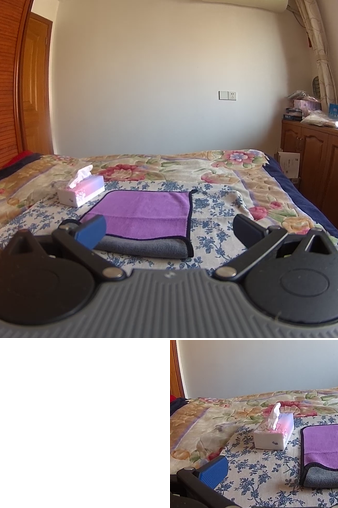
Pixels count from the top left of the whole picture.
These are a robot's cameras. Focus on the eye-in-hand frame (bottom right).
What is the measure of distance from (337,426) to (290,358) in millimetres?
1265

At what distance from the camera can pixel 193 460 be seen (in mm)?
546

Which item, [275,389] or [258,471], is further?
[275,389]

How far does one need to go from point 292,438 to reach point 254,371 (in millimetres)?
1351

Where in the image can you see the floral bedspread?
(334, 397)

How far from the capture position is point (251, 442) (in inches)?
21.99

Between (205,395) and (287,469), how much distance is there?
68.85 inches

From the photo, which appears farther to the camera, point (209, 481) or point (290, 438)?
point (290, 438)

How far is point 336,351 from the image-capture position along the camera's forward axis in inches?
59.67

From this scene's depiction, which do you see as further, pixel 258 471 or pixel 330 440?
pixel 330 440

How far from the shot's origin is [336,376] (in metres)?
1.617

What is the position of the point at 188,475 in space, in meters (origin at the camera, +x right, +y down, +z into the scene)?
(-0.037, 0.028, 0.095)

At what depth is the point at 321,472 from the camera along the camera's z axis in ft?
1.092

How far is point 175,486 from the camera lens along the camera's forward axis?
0.094 m

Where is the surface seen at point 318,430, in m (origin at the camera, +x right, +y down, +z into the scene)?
(0.205, 0.021, 0.554)

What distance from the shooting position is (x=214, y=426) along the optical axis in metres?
0.780

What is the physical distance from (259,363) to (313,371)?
0.539 metres

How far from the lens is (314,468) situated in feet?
1.117
